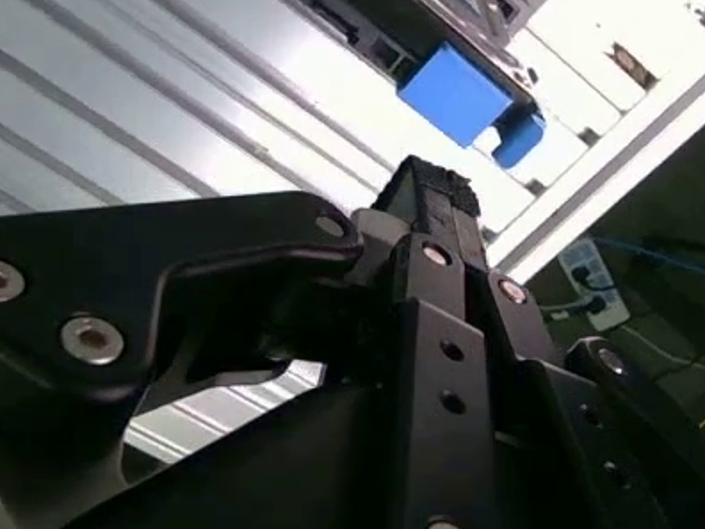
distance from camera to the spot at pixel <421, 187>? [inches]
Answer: Roughly 6 in
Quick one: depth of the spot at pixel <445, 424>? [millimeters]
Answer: Roughly 82 mm
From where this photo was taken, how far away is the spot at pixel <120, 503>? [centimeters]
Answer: Roughly 7 cm
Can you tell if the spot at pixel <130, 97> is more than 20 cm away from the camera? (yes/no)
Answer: Yes
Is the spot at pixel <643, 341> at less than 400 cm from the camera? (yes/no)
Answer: Yes
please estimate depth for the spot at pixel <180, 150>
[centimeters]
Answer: Roughly 39 cm
